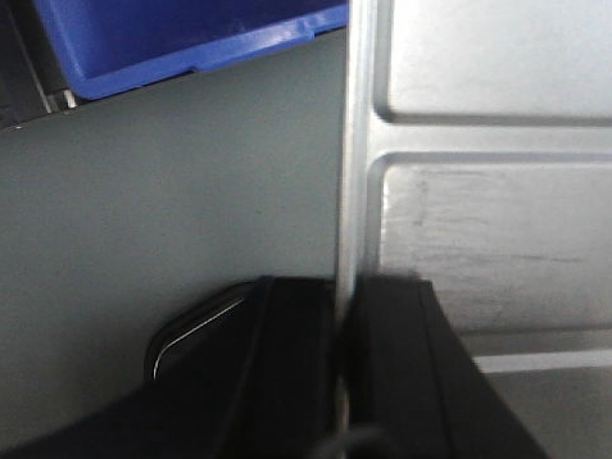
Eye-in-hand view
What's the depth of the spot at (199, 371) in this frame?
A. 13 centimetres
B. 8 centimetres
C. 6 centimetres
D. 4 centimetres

B.

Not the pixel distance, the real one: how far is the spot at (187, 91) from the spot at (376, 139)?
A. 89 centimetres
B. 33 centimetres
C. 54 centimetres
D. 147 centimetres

A.

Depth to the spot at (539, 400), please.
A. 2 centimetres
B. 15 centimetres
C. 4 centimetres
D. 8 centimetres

B.

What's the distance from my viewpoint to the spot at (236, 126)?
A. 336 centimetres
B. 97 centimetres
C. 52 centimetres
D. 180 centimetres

B.

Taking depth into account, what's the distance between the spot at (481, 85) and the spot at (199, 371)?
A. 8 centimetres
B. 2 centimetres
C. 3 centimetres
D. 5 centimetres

A.

